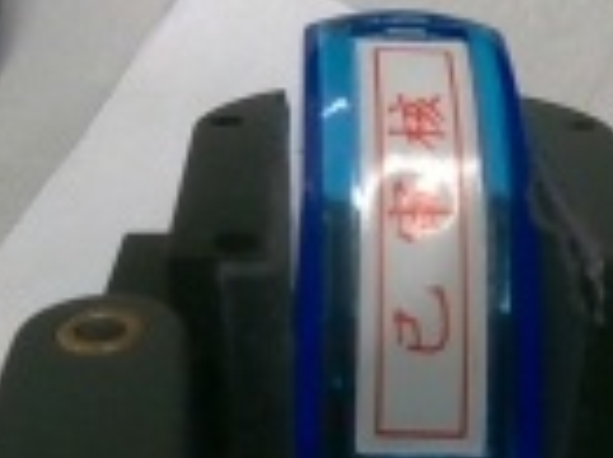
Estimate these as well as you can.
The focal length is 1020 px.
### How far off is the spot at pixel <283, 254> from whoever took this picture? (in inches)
Roughly 3.3 in.

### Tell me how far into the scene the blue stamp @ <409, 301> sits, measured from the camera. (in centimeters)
Roughly 9.0 cm.

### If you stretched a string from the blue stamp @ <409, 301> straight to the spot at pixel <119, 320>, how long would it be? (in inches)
Roughly 1.0 in.

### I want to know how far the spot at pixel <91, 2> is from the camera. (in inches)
Roughly 6.0 in.

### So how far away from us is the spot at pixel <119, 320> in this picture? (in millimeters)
Roughly 78 mm.

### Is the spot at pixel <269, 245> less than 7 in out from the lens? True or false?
True.

